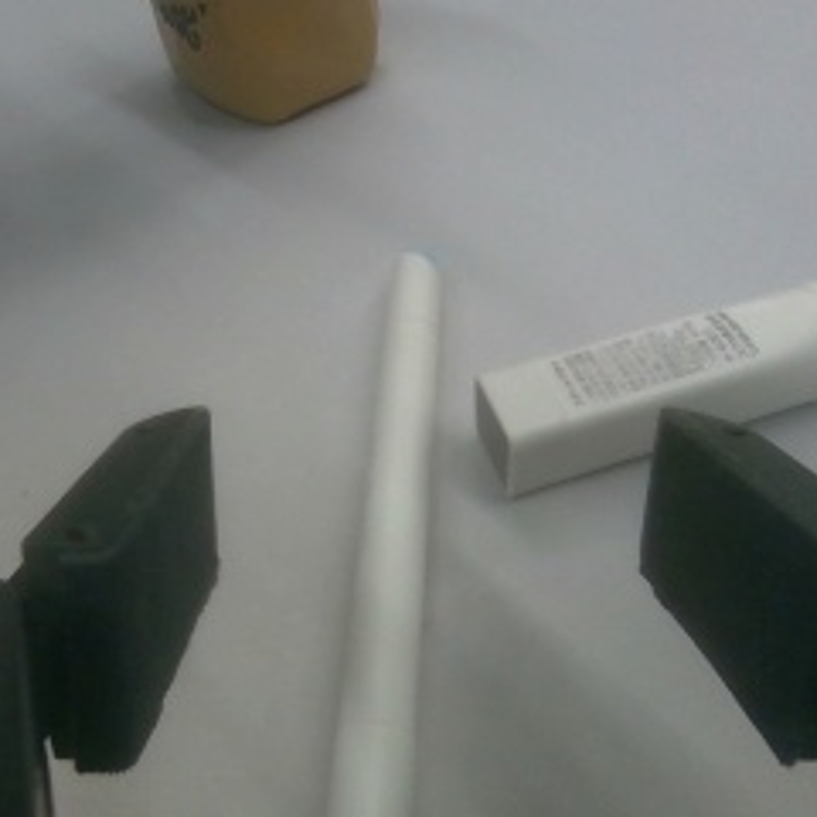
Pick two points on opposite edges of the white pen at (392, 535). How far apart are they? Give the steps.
Real size ≈ 1.2 cm
Opposite edges: (363, 533), (427, 538)
Size in pixels = √((427 − 363)² + (538 − 533)²) = 64 px
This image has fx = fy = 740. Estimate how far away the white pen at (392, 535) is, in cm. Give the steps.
Distance from the camera = focal length × real size / size in pixels = 740 × 1.2 / 64 = 13.9 cm
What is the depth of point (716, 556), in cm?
8.1
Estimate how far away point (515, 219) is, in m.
0.21
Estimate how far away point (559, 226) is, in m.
0.21
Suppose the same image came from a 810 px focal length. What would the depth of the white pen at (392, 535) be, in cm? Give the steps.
Distance from the camera = focal length × real size / size in pixels = 810 × 1.2 / 64 = 15.2 cm
